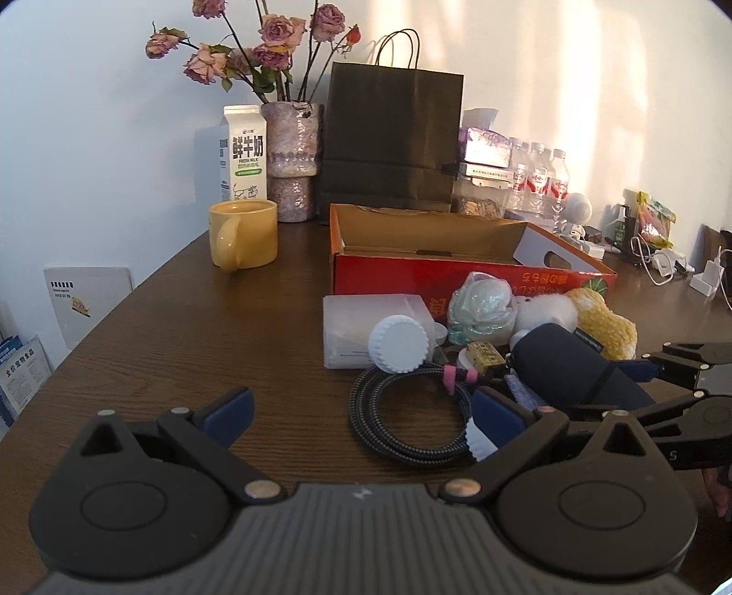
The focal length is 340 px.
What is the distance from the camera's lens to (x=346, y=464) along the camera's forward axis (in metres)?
0.185

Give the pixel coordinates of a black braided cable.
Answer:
(407, 412)

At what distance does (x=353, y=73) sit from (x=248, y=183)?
0.934 feet

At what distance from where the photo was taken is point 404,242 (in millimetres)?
517

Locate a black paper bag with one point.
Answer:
(394, 142)

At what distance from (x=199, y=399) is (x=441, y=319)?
0.226m

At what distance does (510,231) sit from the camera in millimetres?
522

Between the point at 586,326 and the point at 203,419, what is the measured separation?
0.315 m

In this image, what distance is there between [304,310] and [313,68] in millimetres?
546

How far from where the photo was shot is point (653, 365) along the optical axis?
0.188 metres

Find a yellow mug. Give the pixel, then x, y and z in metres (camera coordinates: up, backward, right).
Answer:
[245, 234], at (0.089, -0.403, -0.147)

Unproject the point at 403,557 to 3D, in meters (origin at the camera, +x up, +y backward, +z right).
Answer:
(-0.039, -0.042, 0.006)

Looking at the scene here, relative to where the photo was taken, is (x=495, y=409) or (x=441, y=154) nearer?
(x=495, y=409)

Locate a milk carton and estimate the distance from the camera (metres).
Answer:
[245, 154], 0.534 metres

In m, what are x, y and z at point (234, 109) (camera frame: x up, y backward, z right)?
(0.352, -0.510, -0.230)

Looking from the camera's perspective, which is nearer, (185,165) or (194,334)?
(194,334)

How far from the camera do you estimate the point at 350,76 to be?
0.534m

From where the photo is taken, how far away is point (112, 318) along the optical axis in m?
0.297

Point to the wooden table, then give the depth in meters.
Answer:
(183, 330), 0.293 meters

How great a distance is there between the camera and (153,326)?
0.966 feet

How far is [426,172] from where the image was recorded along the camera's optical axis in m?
0.613
